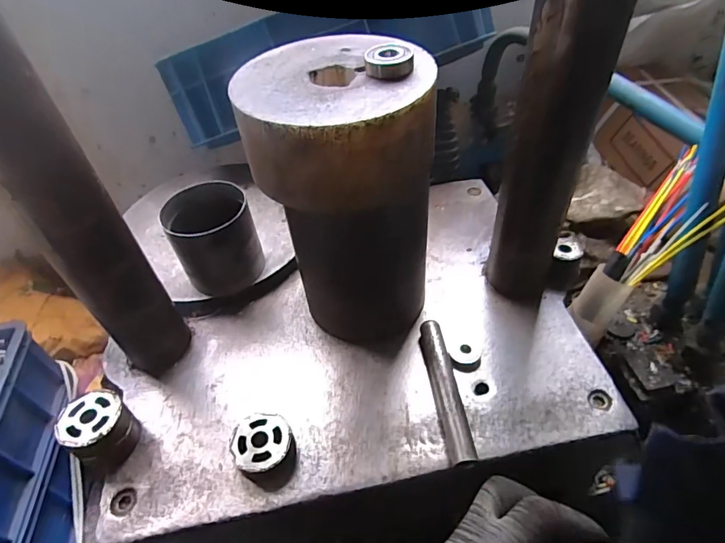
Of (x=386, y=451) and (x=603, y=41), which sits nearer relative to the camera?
(x=603, y=41)

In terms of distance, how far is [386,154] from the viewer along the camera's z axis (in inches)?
11.67

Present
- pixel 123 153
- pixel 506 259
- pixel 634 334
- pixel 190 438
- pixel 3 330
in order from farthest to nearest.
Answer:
pixel 123 153, pixel 3 330, pixel 634 334, pixel 506 259, pixel 190 438

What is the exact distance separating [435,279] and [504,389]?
0.483 ft

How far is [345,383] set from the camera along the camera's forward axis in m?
0.43

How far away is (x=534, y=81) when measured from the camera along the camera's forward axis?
33.8 cm

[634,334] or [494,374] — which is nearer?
[494,374]

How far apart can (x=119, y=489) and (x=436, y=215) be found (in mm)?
446

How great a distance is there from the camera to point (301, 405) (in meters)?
0.42

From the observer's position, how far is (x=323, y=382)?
43.7 centimetres

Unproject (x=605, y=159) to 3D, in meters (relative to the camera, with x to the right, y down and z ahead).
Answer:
(0.491, -0.226, 0.908)

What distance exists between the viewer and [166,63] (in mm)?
558

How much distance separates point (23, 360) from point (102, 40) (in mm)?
551

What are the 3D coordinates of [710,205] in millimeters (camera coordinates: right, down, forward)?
(340, -65, 439)

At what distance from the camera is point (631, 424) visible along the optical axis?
387mm

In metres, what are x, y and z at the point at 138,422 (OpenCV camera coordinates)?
(-0.208, 0.141, 0.419)

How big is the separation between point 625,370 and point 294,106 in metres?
0.47

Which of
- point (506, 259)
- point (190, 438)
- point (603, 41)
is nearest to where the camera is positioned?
point (603, 41)

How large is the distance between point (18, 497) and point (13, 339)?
0.765 ft

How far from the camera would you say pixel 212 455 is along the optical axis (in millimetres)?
394

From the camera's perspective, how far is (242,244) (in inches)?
18.61

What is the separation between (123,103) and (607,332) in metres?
0.90

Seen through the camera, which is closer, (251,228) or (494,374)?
(494,374)
